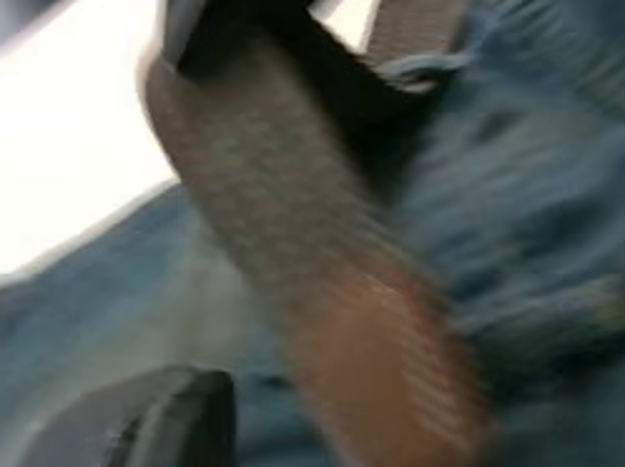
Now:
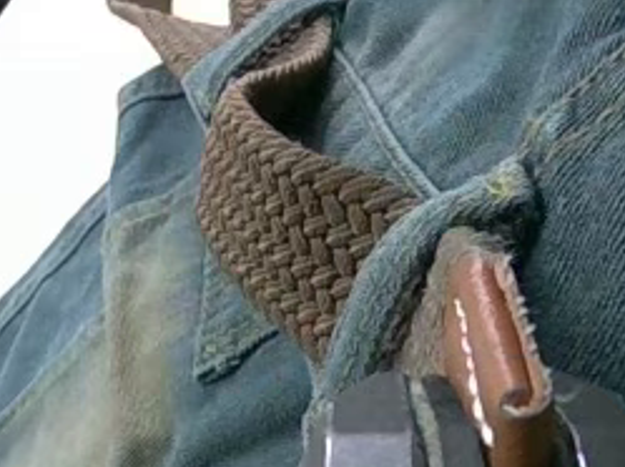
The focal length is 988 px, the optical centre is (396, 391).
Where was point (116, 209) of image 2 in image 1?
[202, 207]
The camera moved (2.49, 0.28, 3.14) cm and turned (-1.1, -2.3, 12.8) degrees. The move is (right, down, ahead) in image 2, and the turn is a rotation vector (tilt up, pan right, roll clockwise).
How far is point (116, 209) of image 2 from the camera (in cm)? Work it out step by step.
Same point in image 1: (202, 207)
Lens distortion: small
Without the rotation = (202, 207) rotated by (1.1, 2.3, -12.8) degrees = (204, 232)
Disparity in x = 204 - 116 = 88 px
Pixels from centre = 204 - 396 = -192 px
Depth = (focal length * move right - pixels from centre * move ahead) / disparity = (988 * 2.49 - (-192) * 3.14) / 88 = (2460.12 - (-602.88)) / 88 = 3063 / 88 = 34.8 cm
